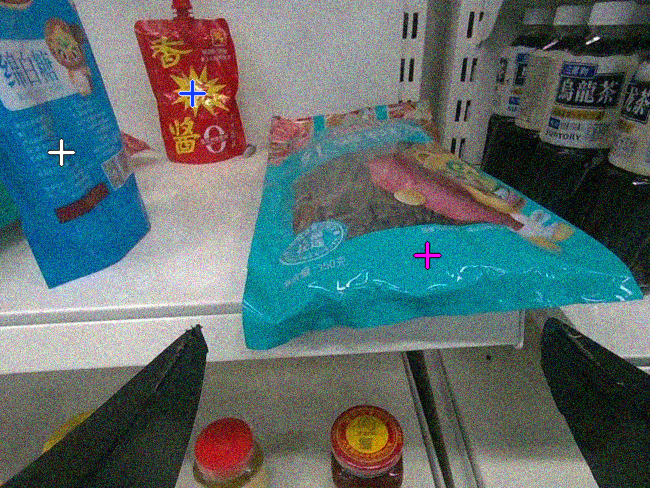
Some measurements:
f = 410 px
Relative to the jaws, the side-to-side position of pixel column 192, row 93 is 0.163 m to the left.
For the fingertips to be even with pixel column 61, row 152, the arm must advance 0.163 m.
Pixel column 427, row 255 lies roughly 0.127 m from the fingertips.
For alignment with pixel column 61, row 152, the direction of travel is left.
